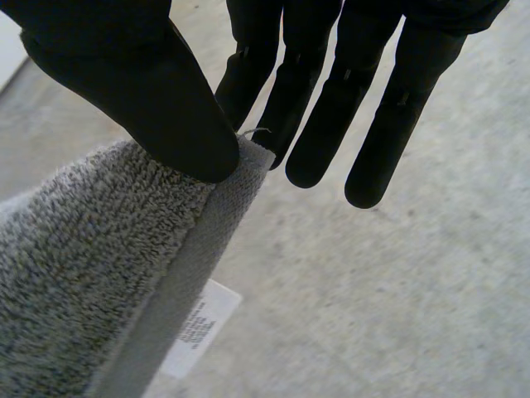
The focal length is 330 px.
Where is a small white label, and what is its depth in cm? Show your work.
Position in the image: (199, 327)
Edge pixels: (176, 377), (226, 288)
Span in pixels = √((226 − 176)² + (377 − 288)²) = 102 px
True span ≈ 19.3 cm
Distance = focal length × true span ÷ span in pixels = 330 × 19.3 ÷ 102 = 62.4 cm
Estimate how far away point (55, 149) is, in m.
0.746
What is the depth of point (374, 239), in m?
0.597
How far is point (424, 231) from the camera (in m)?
0.586
